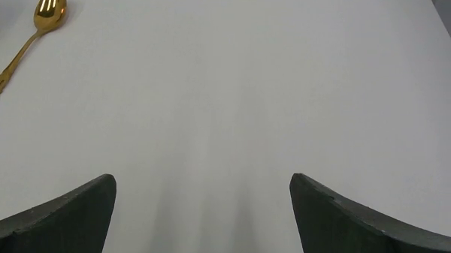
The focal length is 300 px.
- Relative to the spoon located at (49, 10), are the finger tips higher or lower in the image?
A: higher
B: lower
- B: lower
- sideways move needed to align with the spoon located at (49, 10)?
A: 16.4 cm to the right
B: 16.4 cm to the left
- B: 16.4 cm to the left
